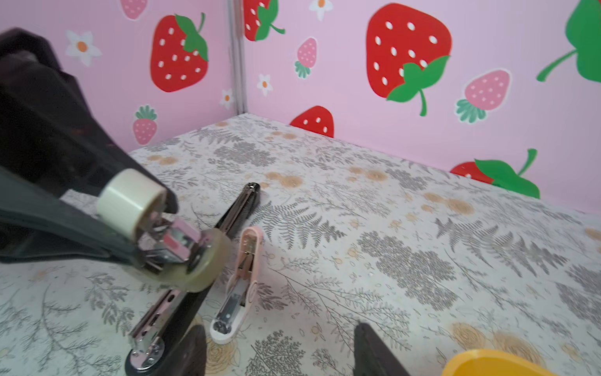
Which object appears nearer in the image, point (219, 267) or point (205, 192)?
point (219, 267)

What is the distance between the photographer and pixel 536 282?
341 millimetres

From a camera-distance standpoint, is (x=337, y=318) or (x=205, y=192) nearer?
(x=337, y=318)

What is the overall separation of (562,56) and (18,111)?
0.653 metres

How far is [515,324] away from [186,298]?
345mm

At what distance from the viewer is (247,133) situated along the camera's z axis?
0.710 m

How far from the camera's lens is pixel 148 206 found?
0.311 feet

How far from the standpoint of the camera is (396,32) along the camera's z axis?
569 millimetres

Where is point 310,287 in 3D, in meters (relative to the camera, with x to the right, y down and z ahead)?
(0.011, 0.110, 0.314)

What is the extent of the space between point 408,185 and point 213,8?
678 millimetres

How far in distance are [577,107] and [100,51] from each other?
89.3 cm

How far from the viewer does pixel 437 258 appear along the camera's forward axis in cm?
36.5

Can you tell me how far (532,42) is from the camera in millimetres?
462

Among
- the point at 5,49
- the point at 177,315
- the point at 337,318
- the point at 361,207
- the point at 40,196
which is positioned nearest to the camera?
the point at 40,196

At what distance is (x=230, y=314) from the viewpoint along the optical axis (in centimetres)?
26.1

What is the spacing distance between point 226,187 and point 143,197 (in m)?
0.398

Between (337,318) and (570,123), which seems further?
(570,123)

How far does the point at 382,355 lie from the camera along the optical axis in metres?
0.078

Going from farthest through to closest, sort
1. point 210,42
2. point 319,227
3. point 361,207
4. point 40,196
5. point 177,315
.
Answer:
point 210,42, point 361,207, point 319,227, point 177,315, point 40,196

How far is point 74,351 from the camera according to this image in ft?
0.771

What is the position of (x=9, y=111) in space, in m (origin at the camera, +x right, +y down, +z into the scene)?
(-0.127, -0.031, 0.105)

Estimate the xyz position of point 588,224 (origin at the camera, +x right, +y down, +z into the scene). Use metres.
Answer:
(0.443, 0.053, 0.444)

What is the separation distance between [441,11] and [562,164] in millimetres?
330
